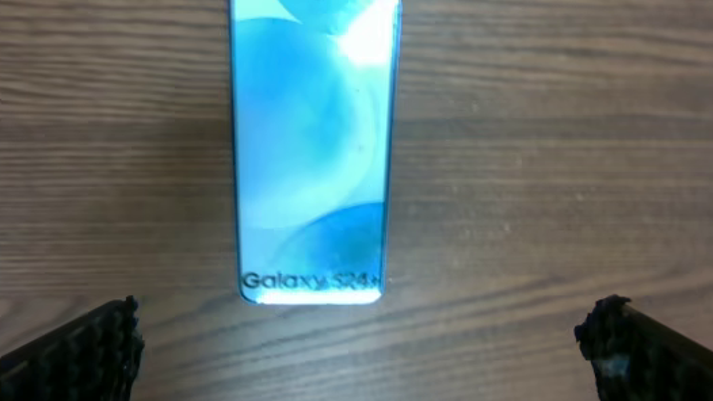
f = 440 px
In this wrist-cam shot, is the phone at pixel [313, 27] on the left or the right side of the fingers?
It's left for the phone at pixel [313, 27].
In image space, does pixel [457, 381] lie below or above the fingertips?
Pixel [457, 381] appears below the fingertips in the photo.
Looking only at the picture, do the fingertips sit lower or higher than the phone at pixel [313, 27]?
In the picture, the fingertips appear lower than the phone at pixel [313, 27].
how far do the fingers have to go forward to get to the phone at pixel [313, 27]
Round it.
Around 5 inches to go.
